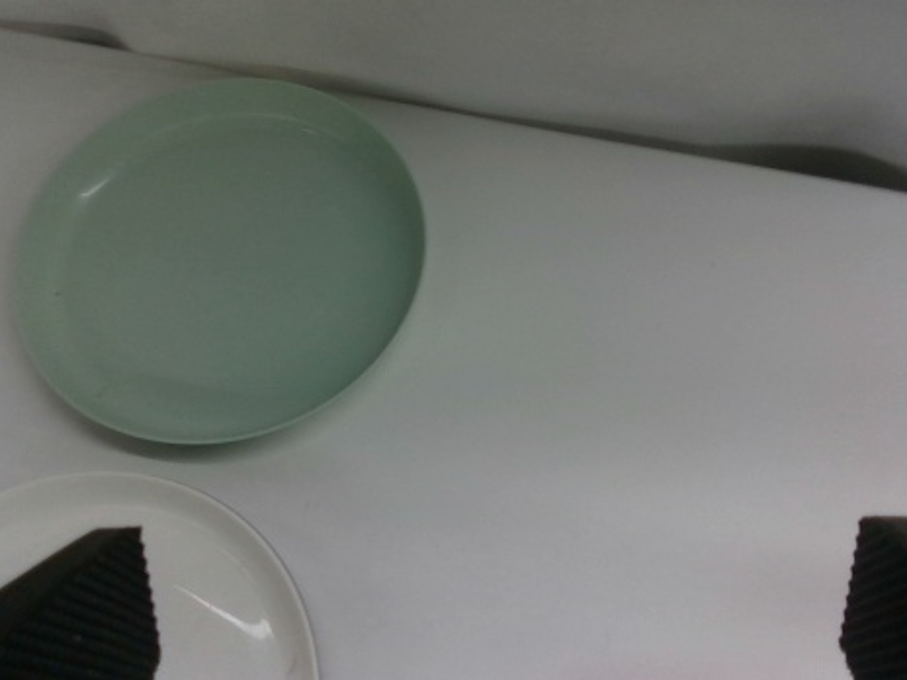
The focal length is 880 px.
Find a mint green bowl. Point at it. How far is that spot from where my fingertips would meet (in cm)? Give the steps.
Where the fingertips would meet: pixel (508, 594), depth ≈ 11.9 cm
Mint green bowl: pixel (219, 258), depth ≈ 44.2 cm
Forward = object depth − fingertip depth = 44.2 − 11.9 = 32.3 cm
Right of the fingertips ≈ -12.4 cm
Down from the fingertips ≈ -8.1 cm
Straight-line distance = √(forward² + right² + down²) = √(32.3² + (-12.4)² + (-8.1)²) = 35.5 cm
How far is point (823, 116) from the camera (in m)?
0.429
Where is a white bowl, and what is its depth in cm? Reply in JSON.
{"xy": [214, 581], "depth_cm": 37.4}
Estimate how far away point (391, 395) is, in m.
0.402
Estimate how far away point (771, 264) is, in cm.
42.1
